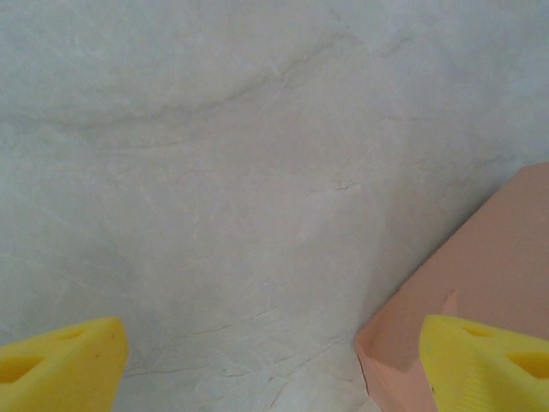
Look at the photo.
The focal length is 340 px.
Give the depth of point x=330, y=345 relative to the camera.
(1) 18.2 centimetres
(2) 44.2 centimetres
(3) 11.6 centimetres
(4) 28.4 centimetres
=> 1
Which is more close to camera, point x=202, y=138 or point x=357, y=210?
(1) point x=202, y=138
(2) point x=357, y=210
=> 1
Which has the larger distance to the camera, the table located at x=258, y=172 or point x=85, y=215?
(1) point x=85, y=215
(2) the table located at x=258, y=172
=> 2
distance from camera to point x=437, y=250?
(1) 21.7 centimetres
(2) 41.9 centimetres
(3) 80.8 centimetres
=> 1
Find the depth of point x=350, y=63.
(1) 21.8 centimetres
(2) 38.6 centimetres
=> 1
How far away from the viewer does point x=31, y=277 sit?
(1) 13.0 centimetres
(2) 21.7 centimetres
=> 1
